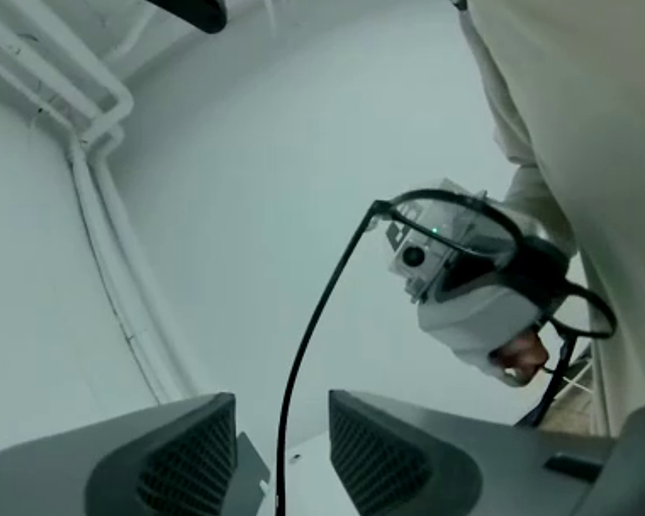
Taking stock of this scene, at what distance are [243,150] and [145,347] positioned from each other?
1.095 meters

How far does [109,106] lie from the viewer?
1.159 meters

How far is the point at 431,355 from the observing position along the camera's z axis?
1.071 m

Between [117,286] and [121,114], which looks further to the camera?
[121,114]

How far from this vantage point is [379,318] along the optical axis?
1111 millimetres

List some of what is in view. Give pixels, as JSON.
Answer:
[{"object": "glasses", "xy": [299, 353]}]

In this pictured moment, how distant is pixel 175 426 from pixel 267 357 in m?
1.132

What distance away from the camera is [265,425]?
1020mm

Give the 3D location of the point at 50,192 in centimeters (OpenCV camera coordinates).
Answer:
(-120.7, -32.4, 76.2)

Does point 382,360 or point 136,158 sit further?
point 136,158

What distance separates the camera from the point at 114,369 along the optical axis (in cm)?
67.5

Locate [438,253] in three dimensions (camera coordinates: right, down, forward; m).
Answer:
(0.089, -0.004, 0.192)

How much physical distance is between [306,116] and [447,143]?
784mm

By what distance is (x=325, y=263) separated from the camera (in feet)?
3.885

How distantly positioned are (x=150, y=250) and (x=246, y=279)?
57.6cm

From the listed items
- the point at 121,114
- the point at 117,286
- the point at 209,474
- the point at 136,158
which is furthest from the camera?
the point at 136,158

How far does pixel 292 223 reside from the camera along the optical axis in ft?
4.008

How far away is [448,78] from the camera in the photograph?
1406mm
